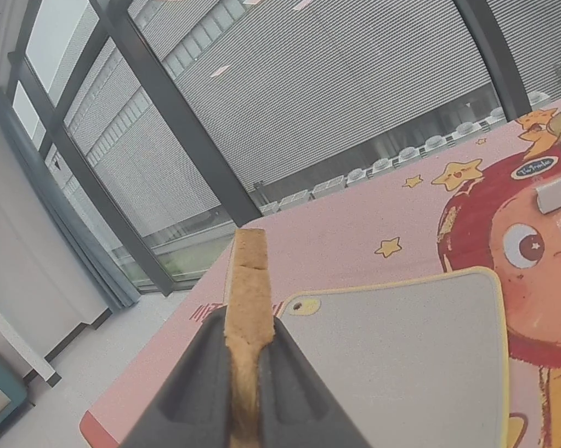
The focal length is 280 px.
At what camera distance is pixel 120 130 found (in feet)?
5.981

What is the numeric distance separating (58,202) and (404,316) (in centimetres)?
329.6

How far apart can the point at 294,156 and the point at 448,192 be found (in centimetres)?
115.4

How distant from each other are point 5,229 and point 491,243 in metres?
3.899

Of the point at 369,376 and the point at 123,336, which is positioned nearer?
the point at 369,376

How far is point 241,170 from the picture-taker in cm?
167.5

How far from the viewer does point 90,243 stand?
2684 millimetres

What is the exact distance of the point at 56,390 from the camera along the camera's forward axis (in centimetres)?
200.7

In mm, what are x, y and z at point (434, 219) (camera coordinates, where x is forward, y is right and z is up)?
(367, 206, 0)

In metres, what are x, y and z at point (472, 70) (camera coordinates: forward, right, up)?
(0.936, 0.799, 0.575)

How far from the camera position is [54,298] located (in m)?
2.714

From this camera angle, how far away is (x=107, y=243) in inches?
111.35

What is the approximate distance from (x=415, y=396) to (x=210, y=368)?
8.27 inches

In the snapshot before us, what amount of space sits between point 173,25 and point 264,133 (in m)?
0.804

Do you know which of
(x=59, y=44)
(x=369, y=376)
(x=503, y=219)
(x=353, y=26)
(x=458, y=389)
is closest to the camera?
(x=458, y=389)

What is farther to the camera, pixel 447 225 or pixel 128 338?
pixel 128 338

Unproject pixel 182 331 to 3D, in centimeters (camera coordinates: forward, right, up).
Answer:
(48.2, -16.6, -19.4)

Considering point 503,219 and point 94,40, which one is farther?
point 94,40

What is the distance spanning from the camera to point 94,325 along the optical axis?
2.874 metres

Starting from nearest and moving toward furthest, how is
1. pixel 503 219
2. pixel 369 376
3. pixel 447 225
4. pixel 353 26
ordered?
pixel 369 376 → pixel 503 219 → pixel 447 225 → pixel 353 26

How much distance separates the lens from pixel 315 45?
1099 millimetres

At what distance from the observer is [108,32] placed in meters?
1.217

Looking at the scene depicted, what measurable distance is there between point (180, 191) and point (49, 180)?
1.791 m
